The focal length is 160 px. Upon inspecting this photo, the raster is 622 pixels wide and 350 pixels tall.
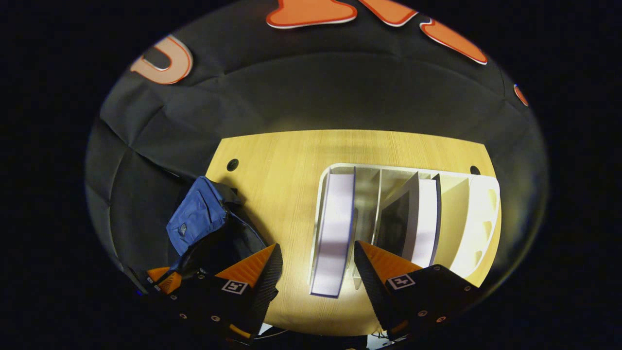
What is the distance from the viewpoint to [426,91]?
20.2 cm

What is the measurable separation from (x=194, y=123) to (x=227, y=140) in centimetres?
19.4

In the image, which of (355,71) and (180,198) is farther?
(180,198)

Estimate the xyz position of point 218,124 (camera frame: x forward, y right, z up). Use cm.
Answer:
(41.7, -31.0, 20.4)

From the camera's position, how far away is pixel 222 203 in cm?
34.1

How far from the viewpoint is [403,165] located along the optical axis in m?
0.386

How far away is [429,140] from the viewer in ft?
1.296

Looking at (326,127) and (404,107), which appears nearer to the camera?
(404,107)

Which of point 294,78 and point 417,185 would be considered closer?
point 417,185

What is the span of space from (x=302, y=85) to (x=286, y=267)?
1.585 feet

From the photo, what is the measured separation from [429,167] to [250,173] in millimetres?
561

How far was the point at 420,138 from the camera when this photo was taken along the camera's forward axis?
404mm

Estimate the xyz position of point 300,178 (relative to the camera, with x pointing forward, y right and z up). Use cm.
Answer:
(43.5, -3.5, 0.3)

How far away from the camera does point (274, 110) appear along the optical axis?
37.0 centimetres

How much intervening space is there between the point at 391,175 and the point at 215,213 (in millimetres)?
406

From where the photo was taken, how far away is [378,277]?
7.4 cm

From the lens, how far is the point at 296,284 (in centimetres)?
31.5

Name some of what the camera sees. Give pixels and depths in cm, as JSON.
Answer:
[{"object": "schoolbag", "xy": [194, 218], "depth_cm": 33.8}]
